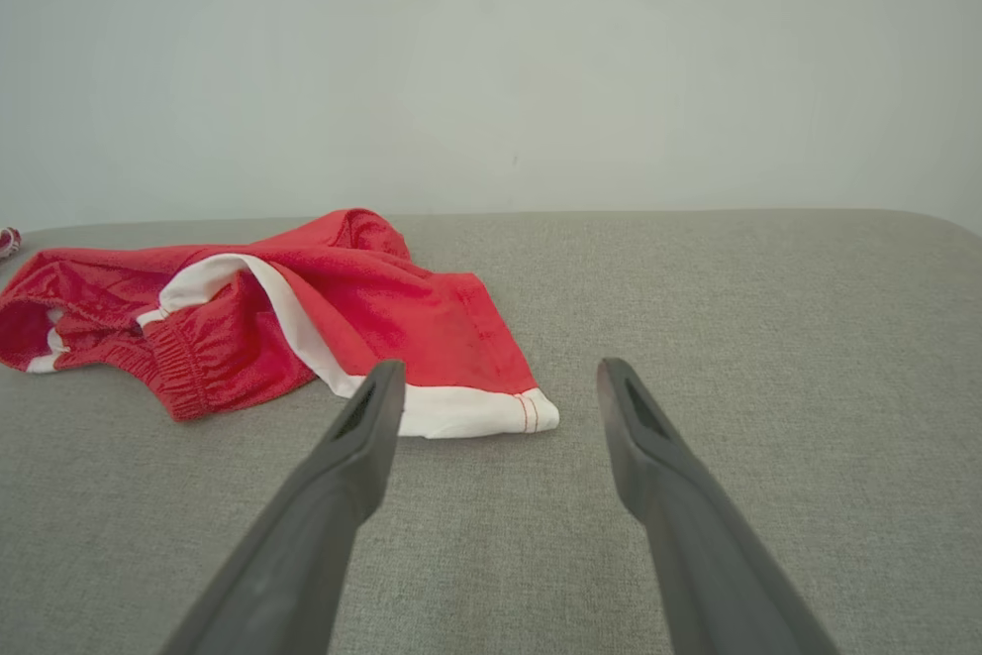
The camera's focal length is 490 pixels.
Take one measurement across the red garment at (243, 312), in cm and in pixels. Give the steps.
True size: about 30.9 cm
Opposite edges: (0, 296), (508, 331)
Size in the image = sqrt((508 - 0)^2 + (331 - 296)^2) = 509 px
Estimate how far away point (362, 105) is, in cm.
55.4
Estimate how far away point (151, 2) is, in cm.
50.8
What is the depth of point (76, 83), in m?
0.573
